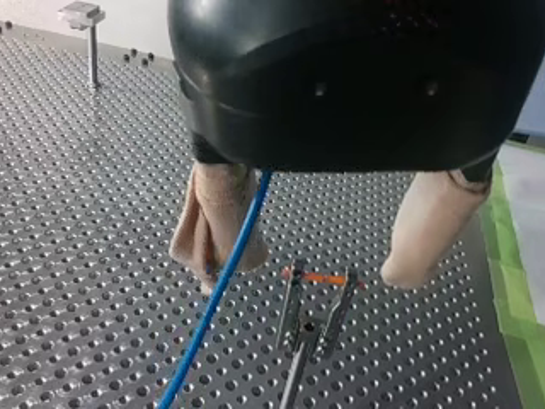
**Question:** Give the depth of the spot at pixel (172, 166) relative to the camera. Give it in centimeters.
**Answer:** Its depth is about 62.3 cm.

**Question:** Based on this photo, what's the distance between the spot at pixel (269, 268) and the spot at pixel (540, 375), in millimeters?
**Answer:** Roughly 260 mm.

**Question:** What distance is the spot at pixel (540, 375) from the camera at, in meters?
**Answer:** 0.439 m from the camera.

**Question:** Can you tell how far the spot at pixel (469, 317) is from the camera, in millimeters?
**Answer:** The spot at pixel (469, 317) sits about 485 mm away.

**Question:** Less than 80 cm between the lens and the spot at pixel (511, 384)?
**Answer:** Yes

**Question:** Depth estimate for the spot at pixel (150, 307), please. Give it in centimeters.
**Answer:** About 44.4 cm from the camera.

